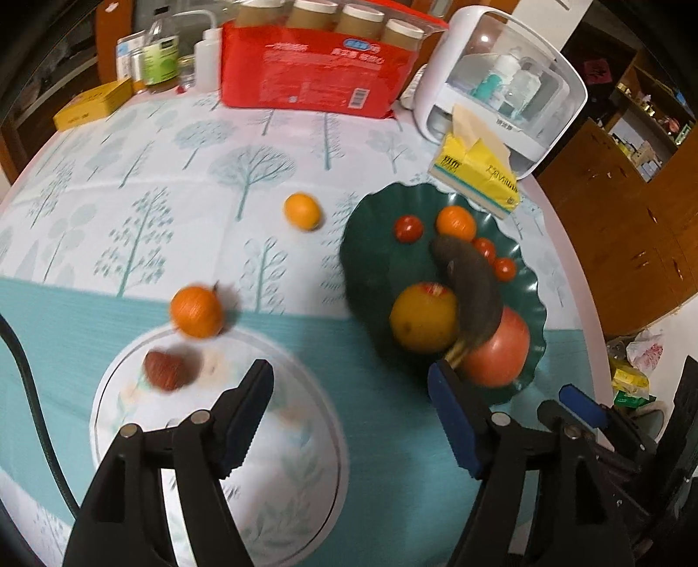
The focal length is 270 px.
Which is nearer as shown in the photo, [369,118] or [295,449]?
[295,449]

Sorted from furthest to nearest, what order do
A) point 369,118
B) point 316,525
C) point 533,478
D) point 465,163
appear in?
point 369,118
point 465,163
point 533,478
point 316,525

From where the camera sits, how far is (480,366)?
0.173 meters

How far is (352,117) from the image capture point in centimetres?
36.7

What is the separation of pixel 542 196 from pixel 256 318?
2.076 ft

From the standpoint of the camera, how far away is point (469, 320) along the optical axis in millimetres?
157

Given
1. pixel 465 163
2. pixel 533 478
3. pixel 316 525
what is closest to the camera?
pixel 316 525

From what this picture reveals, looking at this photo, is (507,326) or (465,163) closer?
(507,326)

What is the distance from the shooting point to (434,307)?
0.176 meters

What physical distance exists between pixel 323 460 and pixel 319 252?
0.557ft

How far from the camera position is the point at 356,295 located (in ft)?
0.655

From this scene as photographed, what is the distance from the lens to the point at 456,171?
0.318 meters

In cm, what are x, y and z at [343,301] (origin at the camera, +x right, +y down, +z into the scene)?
(-0.3, 0.5, 22.1)

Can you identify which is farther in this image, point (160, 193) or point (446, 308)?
point (160, 193)

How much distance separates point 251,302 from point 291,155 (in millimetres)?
194

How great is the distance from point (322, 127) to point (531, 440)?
1.339 feet

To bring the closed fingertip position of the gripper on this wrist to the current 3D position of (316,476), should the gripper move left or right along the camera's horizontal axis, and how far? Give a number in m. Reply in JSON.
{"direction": "left", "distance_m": 0.021}

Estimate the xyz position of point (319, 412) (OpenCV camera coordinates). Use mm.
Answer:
(-20, 83, 177)

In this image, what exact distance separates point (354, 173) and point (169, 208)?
211 mm

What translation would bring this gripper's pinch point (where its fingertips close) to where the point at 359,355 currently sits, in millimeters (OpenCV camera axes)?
(10, 11, 73)

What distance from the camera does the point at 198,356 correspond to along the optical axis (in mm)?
170

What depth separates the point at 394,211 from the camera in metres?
0.262

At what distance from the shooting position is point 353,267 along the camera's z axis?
0.694ft

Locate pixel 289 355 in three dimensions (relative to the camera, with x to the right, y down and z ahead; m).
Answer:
(-0.042, 0.044, 0.190)

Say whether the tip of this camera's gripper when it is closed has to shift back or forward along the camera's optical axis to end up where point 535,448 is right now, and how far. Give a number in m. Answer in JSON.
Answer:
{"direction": "back", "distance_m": 0.071}

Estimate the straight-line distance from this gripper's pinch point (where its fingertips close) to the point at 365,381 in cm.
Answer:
7.3

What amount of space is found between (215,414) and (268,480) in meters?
0.111
